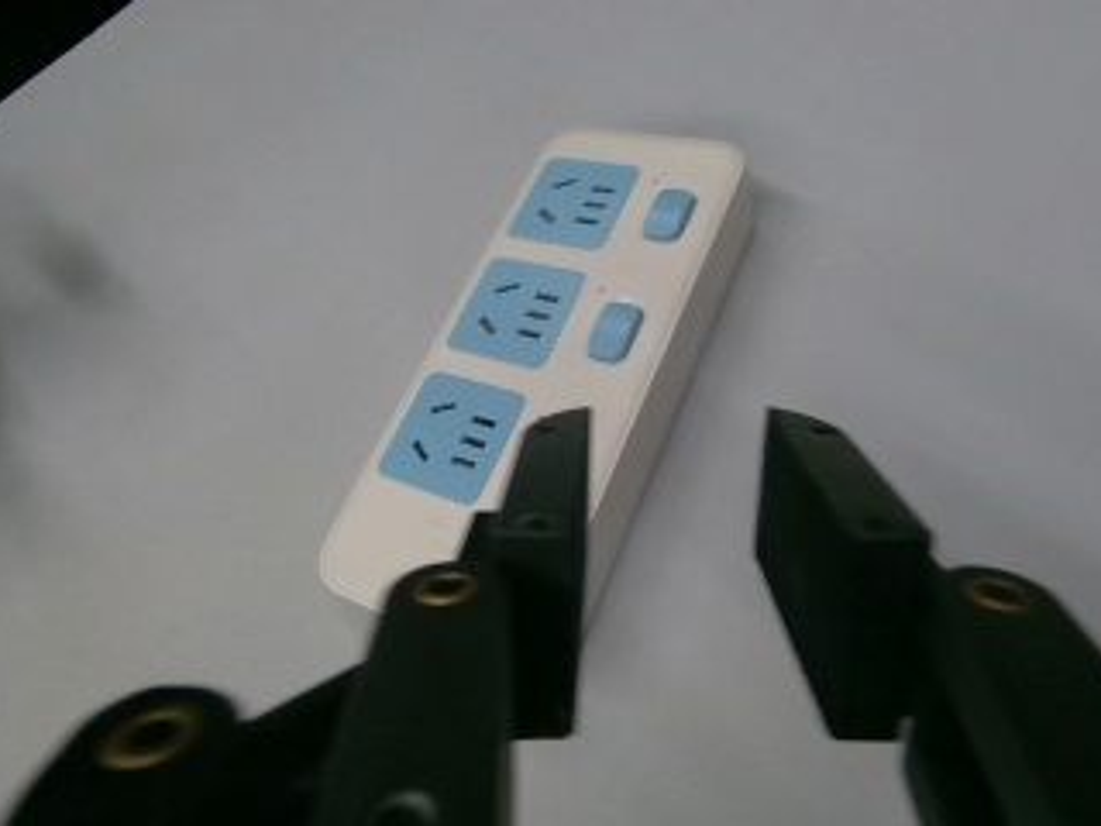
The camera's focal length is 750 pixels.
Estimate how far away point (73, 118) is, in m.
0.42
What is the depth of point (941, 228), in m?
0.23
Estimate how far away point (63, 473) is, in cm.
28.9
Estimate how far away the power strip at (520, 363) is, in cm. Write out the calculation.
True span ≈ 7.3 cm
Edge pixels: (442, 330), (667, 426)
Apparent span = sqrt((667 - 442)^2 + (426 - 330)^2) = 245 px
Distance from the camera = focal length * true span / apparent span = 750 * 7.3 / 245 = 22.3 cm
